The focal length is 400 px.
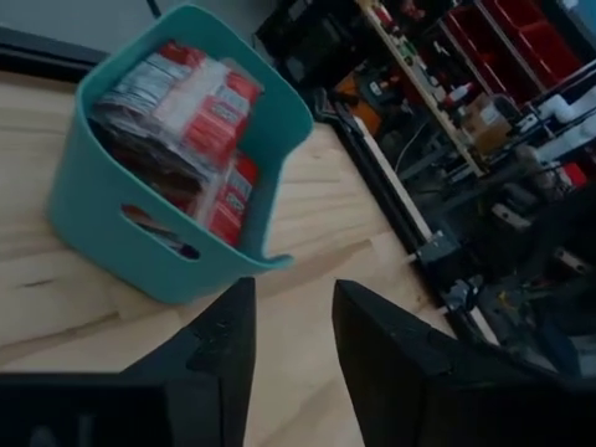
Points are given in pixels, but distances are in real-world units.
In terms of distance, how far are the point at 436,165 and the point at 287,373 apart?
322.3 centimetres

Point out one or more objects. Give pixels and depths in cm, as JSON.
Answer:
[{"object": "bags", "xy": [176, 106], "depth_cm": 30.8}]

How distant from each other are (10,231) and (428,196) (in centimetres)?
340.5

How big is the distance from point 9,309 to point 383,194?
68.1 centimetres

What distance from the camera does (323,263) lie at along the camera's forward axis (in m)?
0.55

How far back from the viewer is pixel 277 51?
10.503 ft

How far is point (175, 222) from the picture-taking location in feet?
0.80

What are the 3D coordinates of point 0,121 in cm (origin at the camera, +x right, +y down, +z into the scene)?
(-23.8, -8.2, 30.0)

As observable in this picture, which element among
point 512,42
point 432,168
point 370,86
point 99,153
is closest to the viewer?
point 99,153

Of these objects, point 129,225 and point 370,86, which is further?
point 370,86

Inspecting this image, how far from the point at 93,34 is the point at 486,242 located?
1957 mm

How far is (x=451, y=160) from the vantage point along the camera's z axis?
3.34m

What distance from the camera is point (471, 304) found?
0.77 meters

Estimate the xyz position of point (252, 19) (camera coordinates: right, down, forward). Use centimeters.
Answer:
(-37.9, -169.0, 331.0)

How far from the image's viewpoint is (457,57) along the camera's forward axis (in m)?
3.29

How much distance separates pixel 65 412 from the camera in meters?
0.03

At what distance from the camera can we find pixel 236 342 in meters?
0.07

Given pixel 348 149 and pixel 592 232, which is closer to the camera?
pixel 592 232
